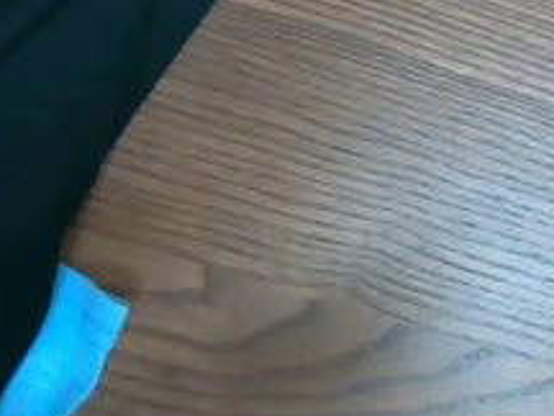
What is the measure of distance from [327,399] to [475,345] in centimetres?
5.5

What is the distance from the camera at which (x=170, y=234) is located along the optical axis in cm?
29.4

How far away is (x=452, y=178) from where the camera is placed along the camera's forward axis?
289 mm

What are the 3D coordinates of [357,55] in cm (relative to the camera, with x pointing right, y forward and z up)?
(2.9, 29.4, 5.3)

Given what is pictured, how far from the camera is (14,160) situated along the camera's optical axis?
279 millimetres

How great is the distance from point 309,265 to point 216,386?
0.167 feet

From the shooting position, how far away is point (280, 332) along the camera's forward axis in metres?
0.290

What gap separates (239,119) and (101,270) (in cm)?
6.7

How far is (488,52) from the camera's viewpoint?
29.1 cm

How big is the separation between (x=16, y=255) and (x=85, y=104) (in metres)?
0.051

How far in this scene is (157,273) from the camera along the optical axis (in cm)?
29.4

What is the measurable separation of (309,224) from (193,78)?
0.062m

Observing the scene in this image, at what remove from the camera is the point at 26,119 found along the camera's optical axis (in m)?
0.280

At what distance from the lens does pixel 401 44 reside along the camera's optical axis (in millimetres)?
293

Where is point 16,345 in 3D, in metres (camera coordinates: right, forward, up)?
(-0.078, 0.283, -0.043)

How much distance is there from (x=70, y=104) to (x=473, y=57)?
132 mm

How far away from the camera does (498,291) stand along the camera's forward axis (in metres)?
0.286

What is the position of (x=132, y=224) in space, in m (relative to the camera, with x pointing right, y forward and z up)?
(-0.045, 0.295, -0.006)
